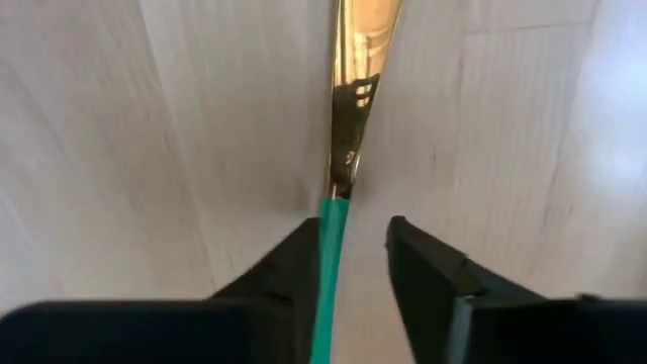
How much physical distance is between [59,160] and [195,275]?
57 millimetres

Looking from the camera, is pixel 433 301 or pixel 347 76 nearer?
pixel 433 301

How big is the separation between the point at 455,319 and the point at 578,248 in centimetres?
14.9

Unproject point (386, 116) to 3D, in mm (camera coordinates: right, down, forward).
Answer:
(23, -22, 113)

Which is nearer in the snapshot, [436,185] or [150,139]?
[150,139]

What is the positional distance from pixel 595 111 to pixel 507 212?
54 millimetres

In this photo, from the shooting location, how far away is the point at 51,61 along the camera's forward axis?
8.6 cm

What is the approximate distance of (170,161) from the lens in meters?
0.10

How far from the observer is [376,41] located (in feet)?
0.31

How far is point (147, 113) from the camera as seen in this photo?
9.6 cm

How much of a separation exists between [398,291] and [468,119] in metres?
0.07

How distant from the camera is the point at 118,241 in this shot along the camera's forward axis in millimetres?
108

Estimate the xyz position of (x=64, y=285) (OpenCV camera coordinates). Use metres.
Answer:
(-0.087, 0.036, 0.110)

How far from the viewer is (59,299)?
0.11m

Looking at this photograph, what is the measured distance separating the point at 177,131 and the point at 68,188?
3.7 cm

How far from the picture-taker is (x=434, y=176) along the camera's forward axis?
0.13m

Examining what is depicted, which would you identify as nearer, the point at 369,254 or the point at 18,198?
the point at 18,198

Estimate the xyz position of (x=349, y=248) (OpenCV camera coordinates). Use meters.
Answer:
(0.011, 0.027, 0.131)

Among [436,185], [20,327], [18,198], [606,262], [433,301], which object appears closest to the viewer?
[20,327]

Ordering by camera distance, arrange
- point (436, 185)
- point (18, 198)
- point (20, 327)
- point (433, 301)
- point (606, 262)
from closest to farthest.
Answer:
point (20, 327) → point (433, 301) → point (18, 198) → point (436, 185) → point (606, 262)

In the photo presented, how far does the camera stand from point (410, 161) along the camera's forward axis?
122 millimetres

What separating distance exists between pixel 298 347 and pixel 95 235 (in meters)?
0.08

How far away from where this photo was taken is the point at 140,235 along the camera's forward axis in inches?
4.31
